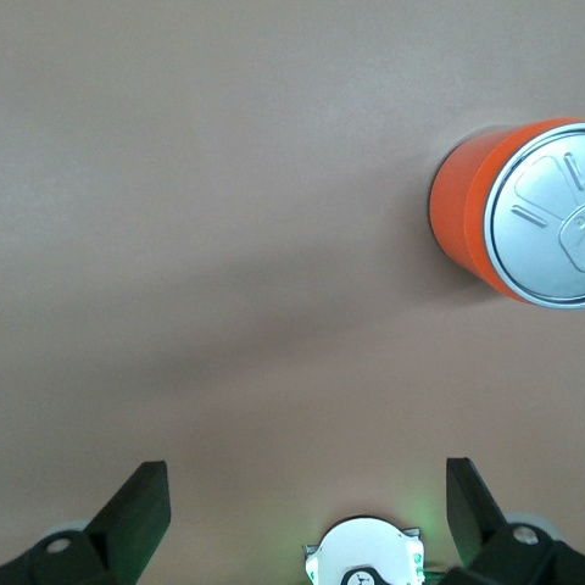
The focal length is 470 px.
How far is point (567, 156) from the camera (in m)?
0.40
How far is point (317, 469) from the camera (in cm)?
71.2
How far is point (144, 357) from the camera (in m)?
0.66
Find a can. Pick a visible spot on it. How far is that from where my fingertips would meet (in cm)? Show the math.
Where the fingertips would meet: pixel (308, 466), depth ≈ 16.4 cm
Can: pixel (551, 207), depth ≈ 41.2 cm
Ahead = object depth - fingertip depth = 41.2 - 16.4 = 24.8 cm
Right of the fingertips ≈ 19.7 cm
Down from the fingertips ≈ -13.6 cm
Straight-line distance = √(ahead² + right² + down²) = √(24.8² + 19.7² + (-13.6)²) = 34.5 cm
